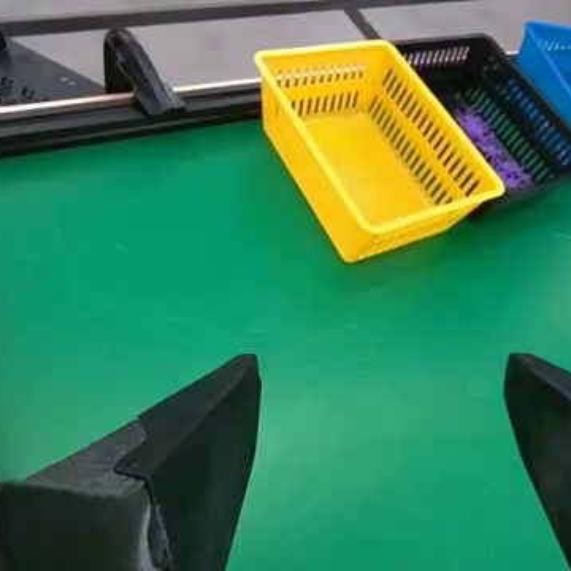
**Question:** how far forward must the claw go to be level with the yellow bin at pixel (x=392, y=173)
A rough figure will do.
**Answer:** 28 cm

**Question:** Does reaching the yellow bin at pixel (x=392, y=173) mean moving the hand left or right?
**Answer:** right

